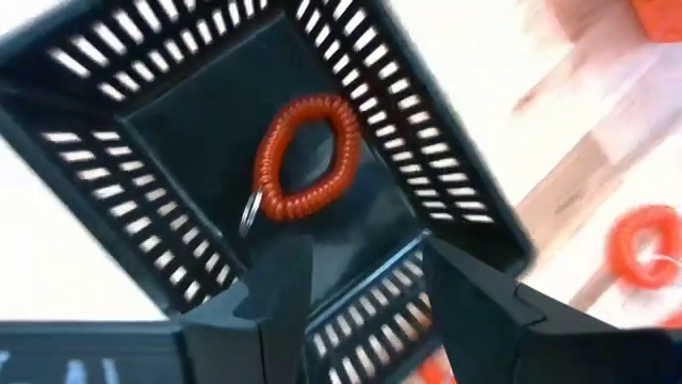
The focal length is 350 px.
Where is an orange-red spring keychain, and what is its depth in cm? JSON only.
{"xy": [318, 107], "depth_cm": 15.4}
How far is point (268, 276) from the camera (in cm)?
7.5
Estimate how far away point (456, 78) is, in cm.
17.9
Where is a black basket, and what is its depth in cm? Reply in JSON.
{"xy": [147, 84], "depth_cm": 13.8}
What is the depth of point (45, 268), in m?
0.142
